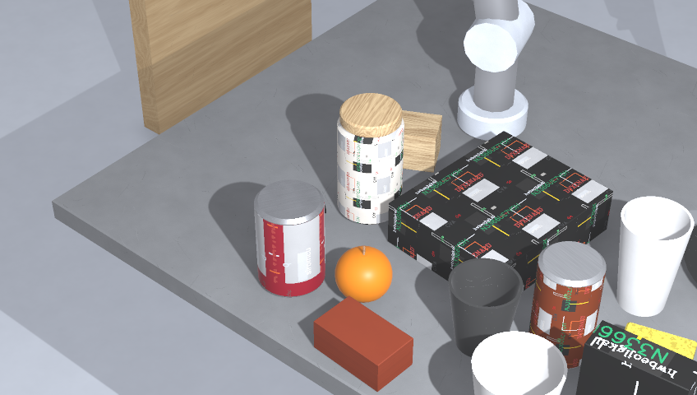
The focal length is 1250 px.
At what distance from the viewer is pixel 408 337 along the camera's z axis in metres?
1.250

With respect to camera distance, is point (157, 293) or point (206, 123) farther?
point (157, 293)

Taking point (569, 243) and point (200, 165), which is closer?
point (569, 243)

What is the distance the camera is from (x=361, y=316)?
127.4cm

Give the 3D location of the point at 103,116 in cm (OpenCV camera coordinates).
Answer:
(-59.4, -19.7, 303.7)

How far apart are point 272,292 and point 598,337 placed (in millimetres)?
406

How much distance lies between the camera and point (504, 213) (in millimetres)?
1373

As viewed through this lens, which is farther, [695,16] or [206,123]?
[695,16]

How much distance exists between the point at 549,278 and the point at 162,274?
0.444 metres

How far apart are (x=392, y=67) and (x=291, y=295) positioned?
47.3 centimetres

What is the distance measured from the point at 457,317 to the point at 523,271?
12.1 cm

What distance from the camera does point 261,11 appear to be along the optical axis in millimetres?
3079

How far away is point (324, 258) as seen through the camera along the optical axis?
135.0 cm

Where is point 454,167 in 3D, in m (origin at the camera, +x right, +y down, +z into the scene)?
(0.122, -0.035, 1.437)

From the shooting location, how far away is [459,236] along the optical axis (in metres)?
1.342

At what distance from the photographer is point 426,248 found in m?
1.373

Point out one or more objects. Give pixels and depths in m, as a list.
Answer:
- jar (369, 157): 1.379 m
- block (421, 141): 1.498 m

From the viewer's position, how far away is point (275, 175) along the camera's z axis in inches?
59.79
